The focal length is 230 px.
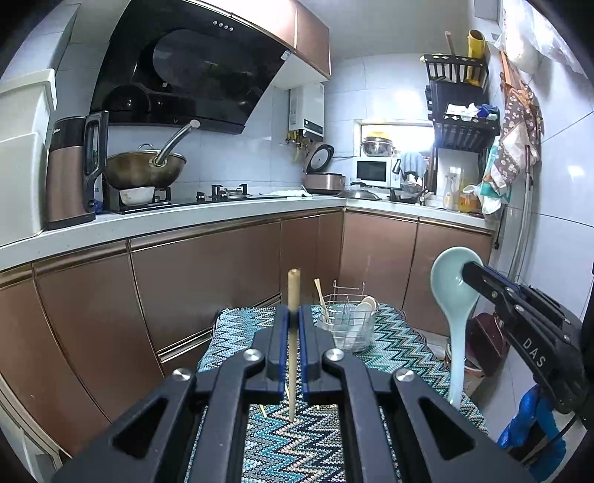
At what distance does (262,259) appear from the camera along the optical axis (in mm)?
822

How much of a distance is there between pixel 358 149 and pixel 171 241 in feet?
5.609

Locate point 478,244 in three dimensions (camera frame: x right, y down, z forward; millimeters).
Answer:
(963, -31, 901)

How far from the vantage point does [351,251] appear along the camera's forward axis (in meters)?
1.366

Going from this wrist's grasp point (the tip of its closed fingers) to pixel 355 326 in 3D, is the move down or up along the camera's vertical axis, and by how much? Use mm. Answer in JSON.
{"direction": "down", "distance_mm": 145}

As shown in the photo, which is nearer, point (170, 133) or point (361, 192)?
point (170, 133)

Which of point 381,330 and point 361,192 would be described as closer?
point 381,330

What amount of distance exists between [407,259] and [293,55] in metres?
1.318

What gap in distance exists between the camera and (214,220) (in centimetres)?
61.1

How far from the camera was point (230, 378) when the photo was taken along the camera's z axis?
6.0 cm

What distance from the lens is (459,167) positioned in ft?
4.185

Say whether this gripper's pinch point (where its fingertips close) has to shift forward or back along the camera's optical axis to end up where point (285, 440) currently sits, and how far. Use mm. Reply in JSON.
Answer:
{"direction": "forward", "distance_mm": 158}

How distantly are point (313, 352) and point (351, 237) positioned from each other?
1319 millimetres

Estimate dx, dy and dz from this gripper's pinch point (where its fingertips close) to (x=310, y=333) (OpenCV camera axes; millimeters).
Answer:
(7, -1, -42)

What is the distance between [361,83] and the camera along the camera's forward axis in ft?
5.081

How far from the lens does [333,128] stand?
1799 millimetres

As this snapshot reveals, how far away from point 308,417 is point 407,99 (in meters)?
2.067

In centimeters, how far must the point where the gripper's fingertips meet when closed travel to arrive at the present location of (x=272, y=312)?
60.4

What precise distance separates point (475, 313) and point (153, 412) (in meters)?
1.417

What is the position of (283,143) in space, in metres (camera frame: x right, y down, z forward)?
(-0.080, -0.805, 1.599)

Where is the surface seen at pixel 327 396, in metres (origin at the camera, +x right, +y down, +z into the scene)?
(0.011, 0.047, 0.062)

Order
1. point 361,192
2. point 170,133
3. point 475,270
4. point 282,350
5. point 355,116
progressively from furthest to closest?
point 355,116
point 361,192
point 170,133
point 475,270
point 282,350

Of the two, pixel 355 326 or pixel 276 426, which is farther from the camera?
pixel 355 326

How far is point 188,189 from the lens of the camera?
1082mm

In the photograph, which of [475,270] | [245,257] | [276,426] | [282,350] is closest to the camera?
[282,350]

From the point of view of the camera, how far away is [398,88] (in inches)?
54.90

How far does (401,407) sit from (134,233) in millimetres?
550
